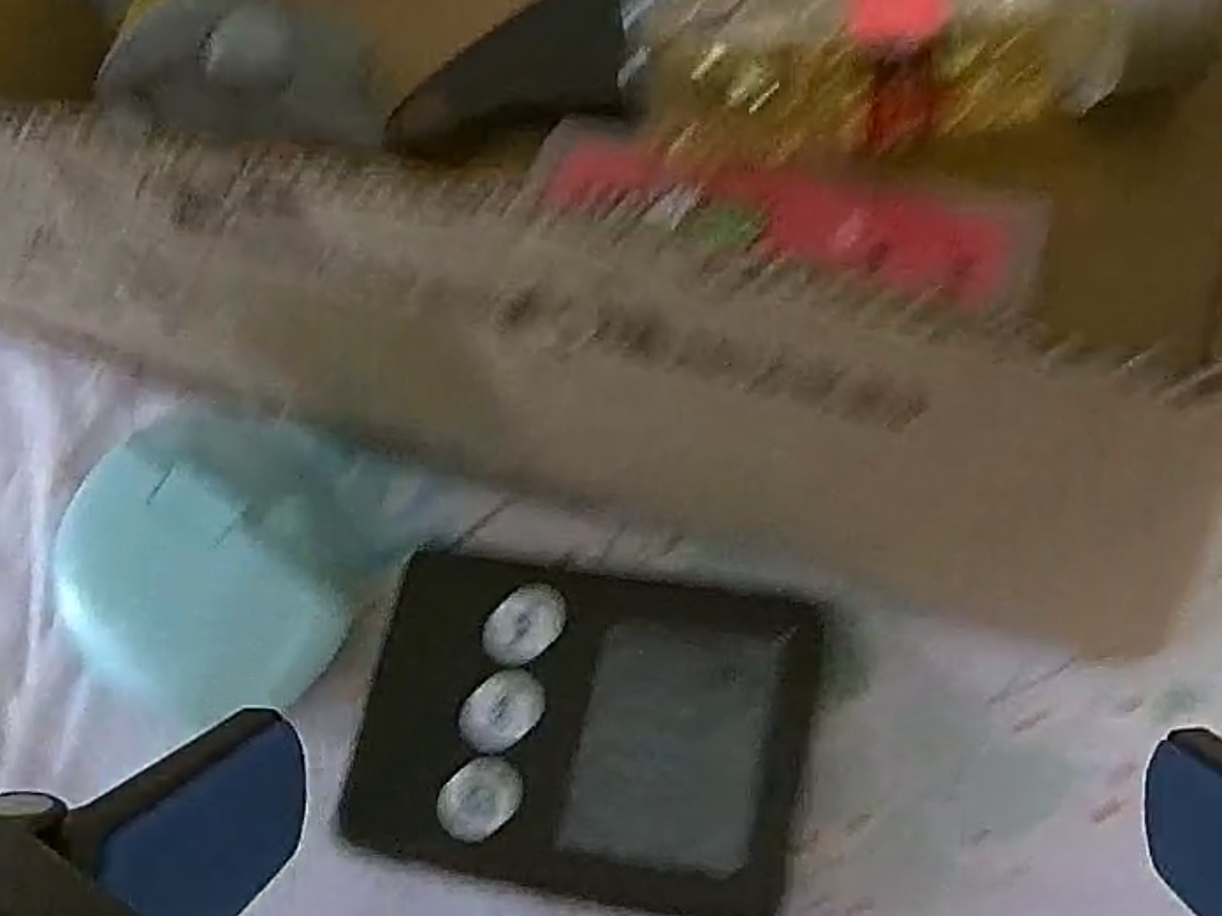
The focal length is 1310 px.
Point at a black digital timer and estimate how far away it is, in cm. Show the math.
Pixel: (563, 732)
Edge pixels: (554, 893), (612, 573)
Apparent span = √((612 − 554)² + (893 − 573)²) = 325 px
Actual span ≈ 4.9 cm
Depth = focal length × actual span ÷ apparent span = 1310 × 4.9 ÷ 325 = 19.8 cm
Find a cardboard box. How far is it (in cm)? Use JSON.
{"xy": [1032, 479], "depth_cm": 14.5}
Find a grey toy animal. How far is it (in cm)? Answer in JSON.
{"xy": [211, 58], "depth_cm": 21.1}
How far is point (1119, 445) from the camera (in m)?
0.13
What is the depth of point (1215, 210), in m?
0.21
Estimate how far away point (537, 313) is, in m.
0.16
